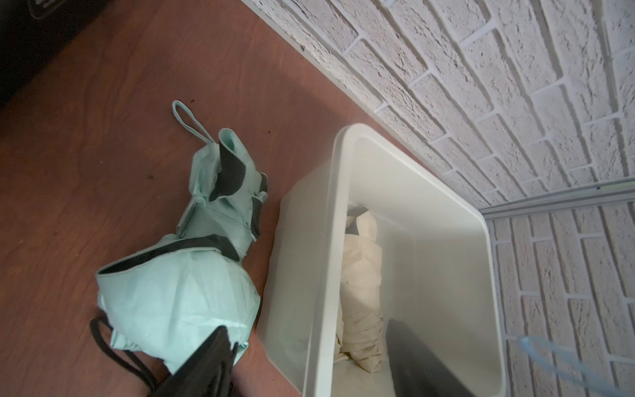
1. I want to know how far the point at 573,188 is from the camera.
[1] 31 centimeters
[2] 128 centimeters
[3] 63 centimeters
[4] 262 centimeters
3
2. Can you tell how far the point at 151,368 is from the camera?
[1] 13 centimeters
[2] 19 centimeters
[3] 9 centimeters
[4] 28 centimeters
2
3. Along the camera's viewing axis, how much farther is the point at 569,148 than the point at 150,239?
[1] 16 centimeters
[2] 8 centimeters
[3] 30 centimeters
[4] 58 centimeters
3
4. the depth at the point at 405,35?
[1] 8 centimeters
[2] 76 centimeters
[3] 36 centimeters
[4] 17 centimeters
3
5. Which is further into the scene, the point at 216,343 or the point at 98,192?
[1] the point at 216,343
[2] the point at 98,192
2
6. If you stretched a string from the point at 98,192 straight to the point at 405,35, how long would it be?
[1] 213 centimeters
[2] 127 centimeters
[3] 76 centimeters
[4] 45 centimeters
4
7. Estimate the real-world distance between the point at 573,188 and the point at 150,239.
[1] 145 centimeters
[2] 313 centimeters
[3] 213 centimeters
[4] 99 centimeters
4
